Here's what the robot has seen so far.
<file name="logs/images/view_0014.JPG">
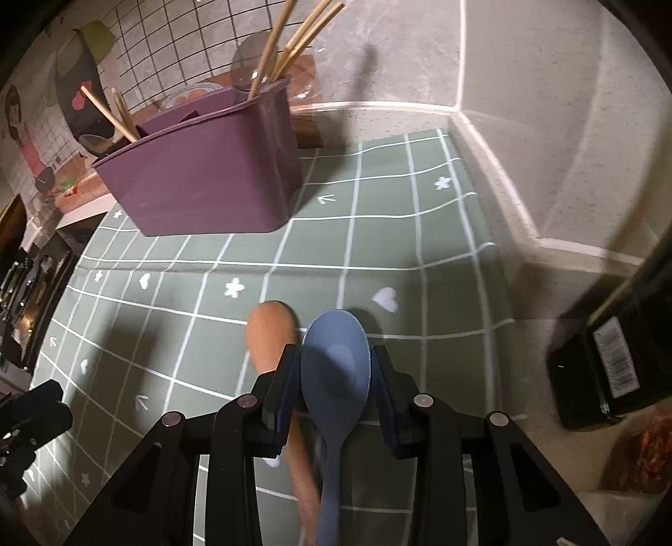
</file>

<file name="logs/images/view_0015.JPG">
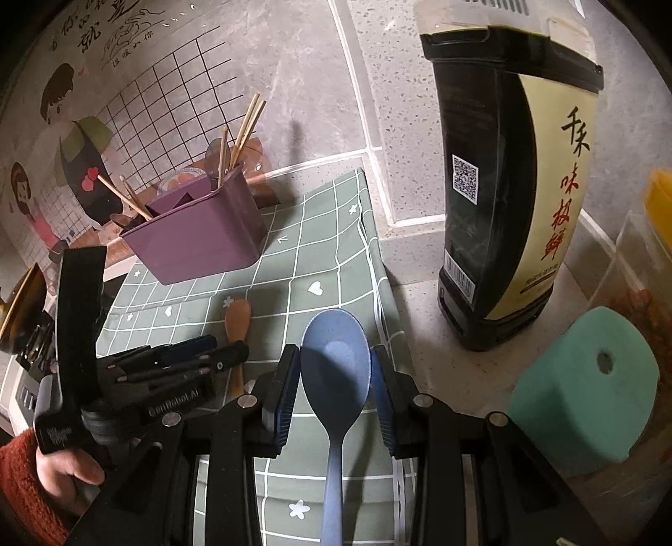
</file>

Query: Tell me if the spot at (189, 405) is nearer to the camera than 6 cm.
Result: no
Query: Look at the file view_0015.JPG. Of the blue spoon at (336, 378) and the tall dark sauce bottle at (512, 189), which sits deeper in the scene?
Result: blue spoon
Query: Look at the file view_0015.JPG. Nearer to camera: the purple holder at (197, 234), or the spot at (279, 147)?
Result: purple holder at (197, 234)
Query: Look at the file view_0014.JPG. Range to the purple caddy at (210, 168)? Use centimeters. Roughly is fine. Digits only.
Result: 15
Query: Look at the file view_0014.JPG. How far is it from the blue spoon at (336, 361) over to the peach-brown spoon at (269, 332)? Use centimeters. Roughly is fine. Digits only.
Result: 4
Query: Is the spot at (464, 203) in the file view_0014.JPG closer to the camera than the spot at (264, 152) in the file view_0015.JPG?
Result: yes
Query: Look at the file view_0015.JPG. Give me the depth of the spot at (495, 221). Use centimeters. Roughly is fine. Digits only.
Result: 9
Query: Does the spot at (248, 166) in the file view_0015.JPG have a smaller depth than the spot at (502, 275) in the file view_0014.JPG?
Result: no
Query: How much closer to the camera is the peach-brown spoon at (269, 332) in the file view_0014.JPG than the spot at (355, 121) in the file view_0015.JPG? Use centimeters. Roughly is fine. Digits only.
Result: 16
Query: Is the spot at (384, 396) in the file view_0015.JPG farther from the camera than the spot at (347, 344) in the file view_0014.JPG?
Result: no
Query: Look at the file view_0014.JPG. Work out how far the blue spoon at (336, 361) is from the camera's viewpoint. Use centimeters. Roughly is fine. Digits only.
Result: 12
